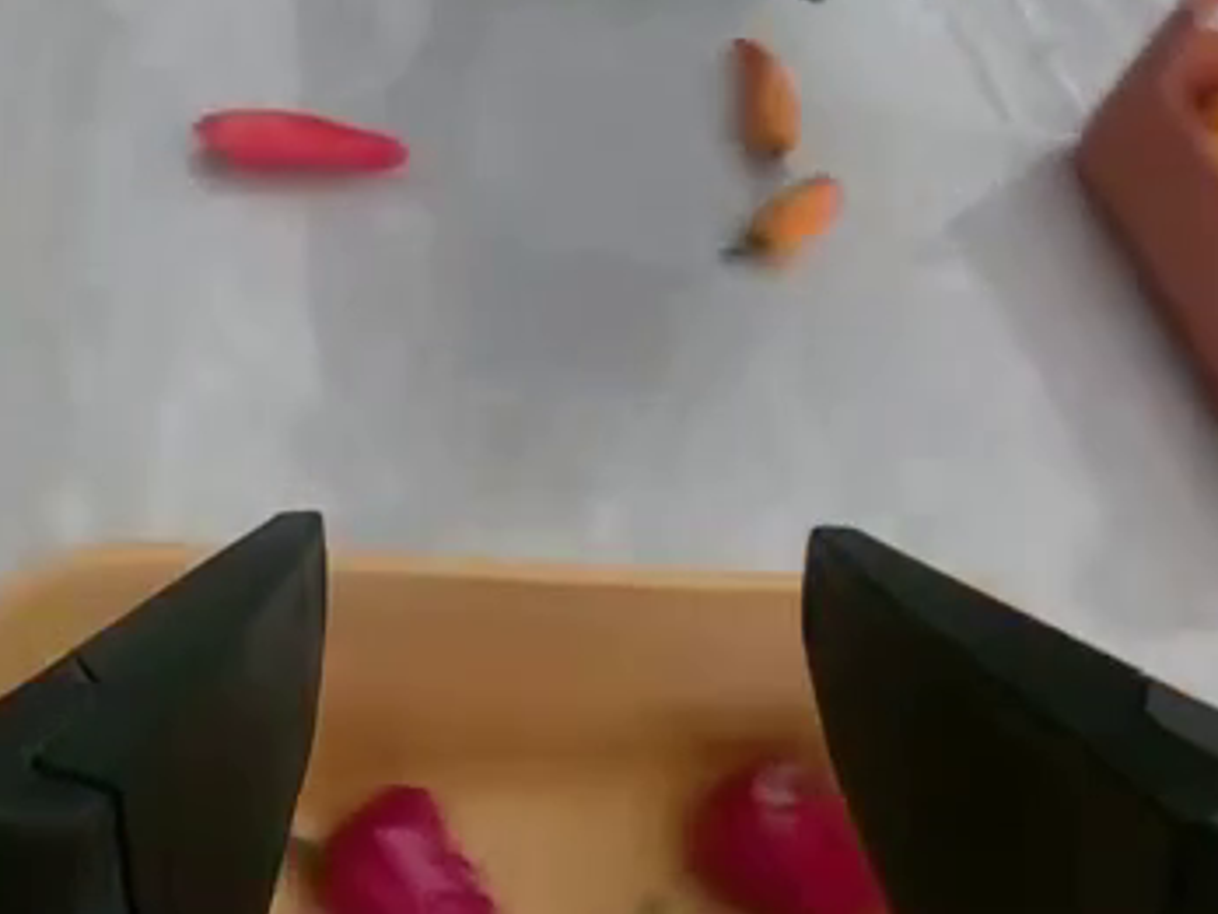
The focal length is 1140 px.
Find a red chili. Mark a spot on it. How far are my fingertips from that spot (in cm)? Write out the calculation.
Where the fingertips would meet: pixel (580, 560), depth ≈ 10.9 cm
Red chili: pixel (260, 138), depth ≈ 29.9 cm
Ahead = object depth - fingertip depth = 29.9 - 10.9 = 19.0 cm
Right of the fingertips ≈ -6.5 cm
Down from the fingertips ≈ -7.8 cm
Distance = √(ahead² + right² + down²) = √(19.0² + (-6.5)² + (-7.8)²) = 21.5 cm
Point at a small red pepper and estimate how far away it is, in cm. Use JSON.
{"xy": [407, 901], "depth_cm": 19.7}
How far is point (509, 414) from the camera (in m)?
0.294
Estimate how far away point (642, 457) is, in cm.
30.2
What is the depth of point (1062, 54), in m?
0.514
